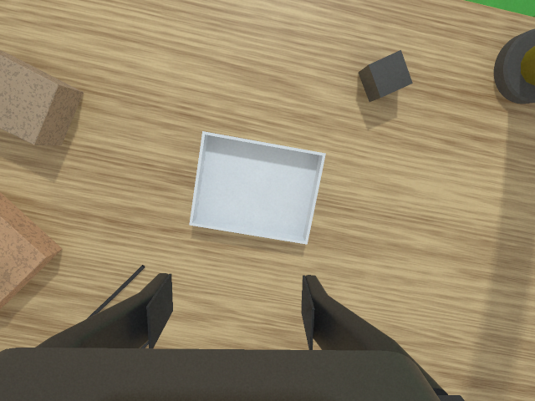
<question>State the distance between the gripper fingertips and the box near [34, 103].</question>
<answer>From the fingertips, the distance to the box near [34, 103] comes to 37.7 centimeters.</answer>
<question>Find the gripper displacement, left-right and up-down in the camera view, that aligns it with the cube near [385, 76].</question>
<answer>To line the gripper up with the cube near [385, 76], it should move 15.5 centimeters to the right and 13.3 centimeters up.</answer>
<question>Measure how far the tray near [256, 188] is from the gripper's fingertips.</question>
<answer>The distance from the fingertips to the tray near [256, 188] is 31.8 centimeters.</answer>
<question>How far does the hand need to go straight ahead to be even with the cube near [385, 76]?</question>
<answer>In the pointing direction, the distance still to close between the jaws and the cube near [385, 76] is 28.6 centimeters.</answer>
<question>Suppose you drive the end effector forward by 60 centimeters. Would you still come up short of point [450, 119]? Yes or no?</question>
<answer>No.</answer>
<question>From the hand camera, give point [450, 119]'s vertical offset from the gripper centerline.</question>
<answer>On the wrist cam picture, point [450, 119] is away from where the fingers aim, vertically, by 8.6 centimeters up.</answer>
<question>What forward distance along the tool axis separates the fingertips from point [155, 256]?</question>
<answer>Along the tool axis, point [155, 256] sits beyond the tool tip by 31.7 centimeters.</answer>
<question>Am I to the right of point [155, 256], meaning I should slide left? Yes or no?</question>
<answer>Yes.</answer>
